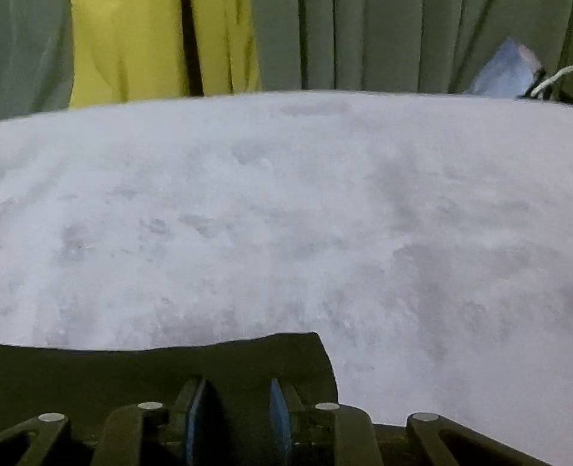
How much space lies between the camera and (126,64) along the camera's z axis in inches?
34.48

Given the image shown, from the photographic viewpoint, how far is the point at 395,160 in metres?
0.313

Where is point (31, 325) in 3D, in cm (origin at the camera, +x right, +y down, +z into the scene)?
(-12.7, 4.4, 19.5)

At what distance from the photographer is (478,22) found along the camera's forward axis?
1092 mm

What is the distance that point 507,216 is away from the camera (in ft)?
0.882

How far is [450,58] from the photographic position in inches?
45.21

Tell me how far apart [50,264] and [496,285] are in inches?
9.71

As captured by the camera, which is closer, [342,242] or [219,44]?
[342,242]

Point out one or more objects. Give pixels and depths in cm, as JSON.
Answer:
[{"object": "bed", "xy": [290, 233], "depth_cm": 25.0}]

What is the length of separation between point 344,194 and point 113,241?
0.142 m

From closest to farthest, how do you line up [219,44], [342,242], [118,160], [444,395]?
[444,395] < [342,242] < [118,160] < [219,44]

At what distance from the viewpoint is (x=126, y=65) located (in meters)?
0.878

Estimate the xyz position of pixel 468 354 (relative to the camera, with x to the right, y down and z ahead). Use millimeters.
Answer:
(86, 54, 191)

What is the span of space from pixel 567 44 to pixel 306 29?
0.838 meters

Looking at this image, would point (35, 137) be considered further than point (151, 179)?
Yes

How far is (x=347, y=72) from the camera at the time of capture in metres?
1.126

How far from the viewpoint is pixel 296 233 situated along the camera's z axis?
9.86 inches
